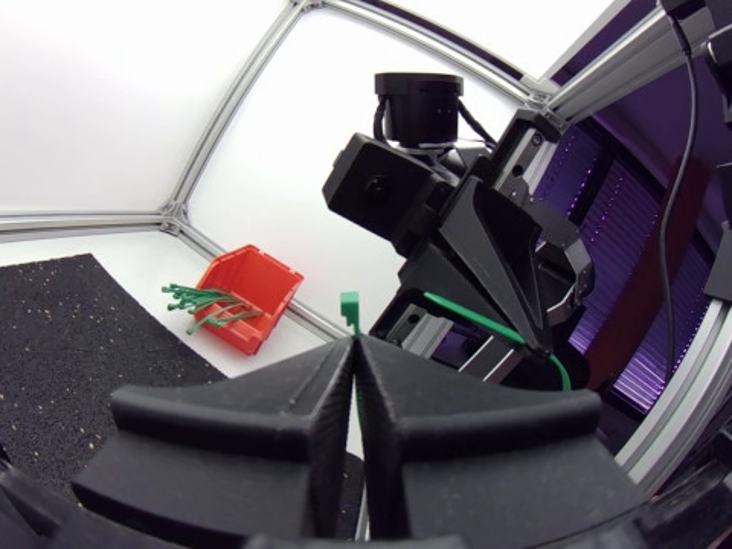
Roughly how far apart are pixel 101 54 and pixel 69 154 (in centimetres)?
19.3

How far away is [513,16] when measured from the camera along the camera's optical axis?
47.9 cm

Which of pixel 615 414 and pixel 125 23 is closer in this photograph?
pixel 125 23

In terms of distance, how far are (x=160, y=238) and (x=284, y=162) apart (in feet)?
1.21

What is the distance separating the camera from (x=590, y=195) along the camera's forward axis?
2.17 metres

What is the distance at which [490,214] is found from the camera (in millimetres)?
154

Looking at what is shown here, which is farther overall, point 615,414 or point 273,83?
point 615,414

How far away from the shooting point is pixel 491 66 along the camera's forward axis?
2.248 feet

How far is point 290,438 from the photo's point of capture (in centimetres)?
3.9

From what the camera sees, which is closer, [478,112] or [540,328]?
[540,328]

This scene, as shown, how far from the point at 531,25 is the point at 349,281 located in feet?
2.29

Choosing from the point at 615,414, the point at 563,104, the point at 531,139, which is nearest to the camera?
the point at 531,139

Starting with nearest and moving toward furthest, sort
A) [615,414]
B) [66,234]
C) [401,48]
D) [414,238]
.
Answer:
1. [414,238]
2. [66,234]
3. [401,48]
4. [615,414]

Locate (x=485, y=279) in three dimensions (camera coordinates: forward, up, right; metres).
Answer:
(0.129, -0.003, 0.046)

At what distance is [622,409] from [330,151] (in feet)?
9.30

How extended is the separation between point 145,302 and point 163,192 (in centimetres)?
41.1

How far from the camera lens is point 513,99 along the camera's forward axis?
2.369 ft

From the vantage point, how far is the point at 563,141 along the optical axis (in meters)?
2.19

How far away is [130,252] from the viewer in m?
0.61

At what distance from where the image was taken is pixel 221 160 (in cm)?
81.6

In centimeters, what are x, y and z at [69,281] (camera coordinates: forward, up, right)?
(38.5, -2.1, -45.1)

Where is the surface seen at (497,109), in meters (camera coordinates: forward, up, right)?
(0.731, 0.397, 0.327)

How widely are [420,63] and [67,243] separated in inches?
34.54
